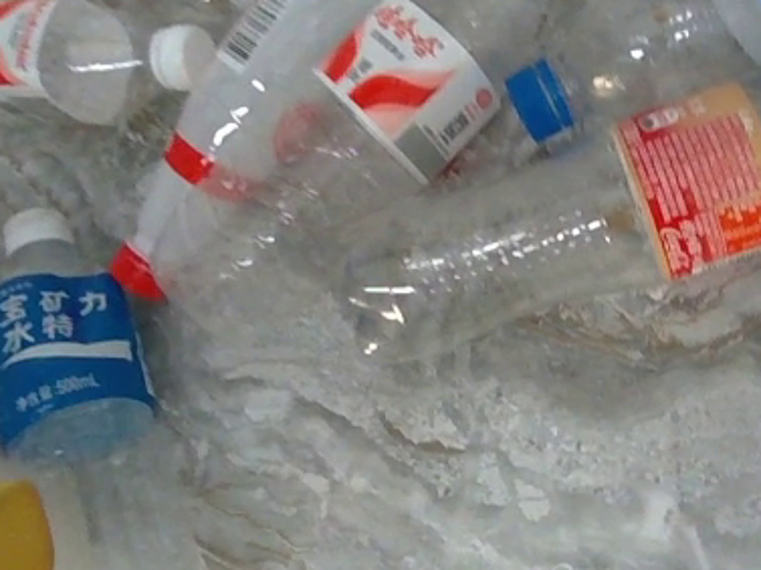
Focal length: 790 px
fingertip plane to the blue-labelled bottle near column 71, row 389 ... 7.5 in
fingertip plane to the barcode label near column 255, row 25 ... 11.3 in
fingertip plane to the blue label near column 61, row 338 ... 8.2 in
sideways move to the blue-labelled bottle near column 71, row 389 ... 5.8 in left
